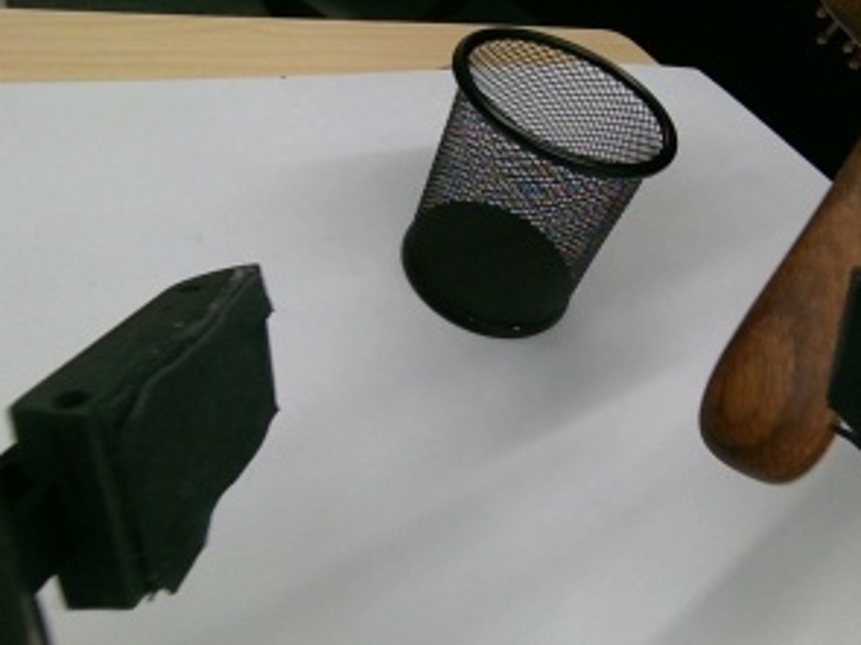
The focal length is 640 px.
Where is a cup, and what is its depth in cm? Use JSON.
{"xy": [518, 159], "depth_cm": 21.5}
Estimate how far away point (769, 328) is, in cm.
14.1
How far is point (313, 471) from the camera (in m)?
0.210
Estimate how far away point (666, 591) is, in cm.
22.7
